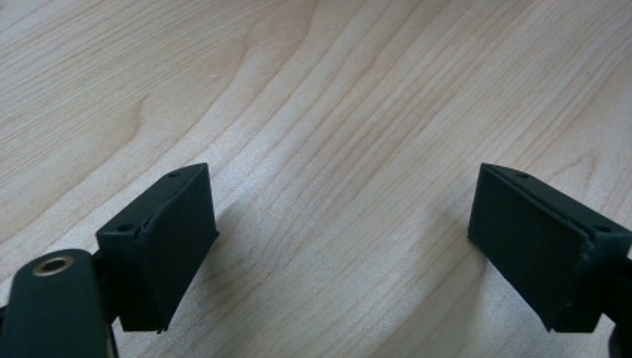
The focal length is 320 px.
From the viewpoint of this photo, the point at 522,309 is 0.09 m away.
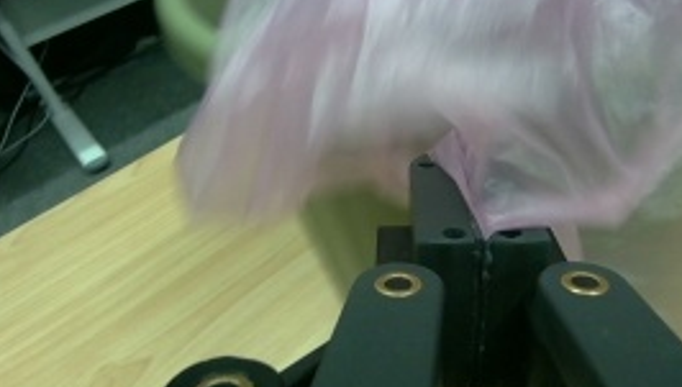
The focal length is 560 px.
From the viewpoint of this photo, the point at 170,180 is 0.44 m away.
